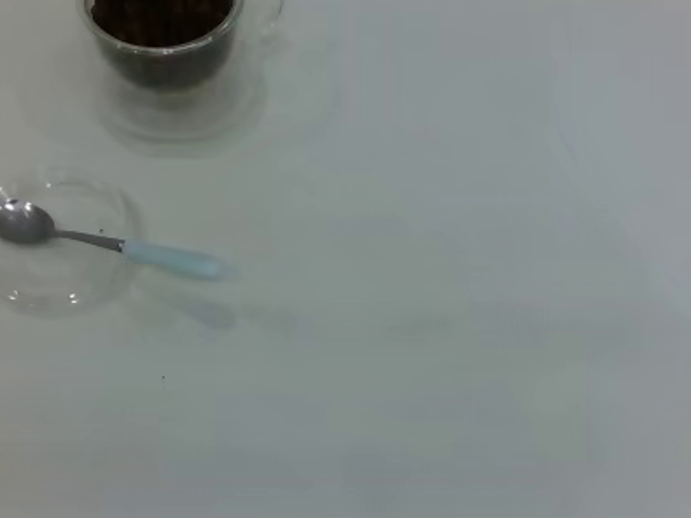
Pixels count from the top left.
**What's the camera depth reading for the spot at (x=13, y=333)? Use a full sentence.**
The distance between the lens and the spot at (x=13, y=333) is 53.2 centimetres.

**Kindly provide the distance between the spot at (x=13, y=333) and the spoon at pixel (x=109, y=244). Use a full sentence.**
A string stretched from the spot at (x=13, y=333) to the spoon at pixel (x=109, y=244) would measure 7.0 centimetres.

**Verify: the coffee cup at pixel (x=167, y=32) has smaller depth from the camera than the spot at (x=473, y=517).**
No

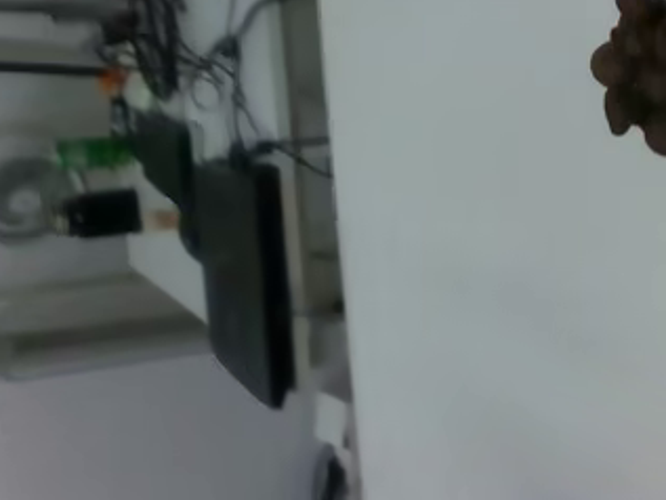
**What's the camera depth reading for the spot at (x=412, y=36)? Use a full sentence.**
The distance between the lens and the spot at (x=412, y=36) is 67.3 centimetres.

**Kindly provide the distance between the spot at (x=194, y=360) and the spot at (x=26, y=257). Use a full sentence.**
A string stretched from the spot at (x=194, y=360) to the spot at (x=26, y=257) would measure 44.8 centimetres.

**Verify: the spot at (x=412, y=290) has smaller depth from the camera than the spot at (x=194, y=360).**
Yes

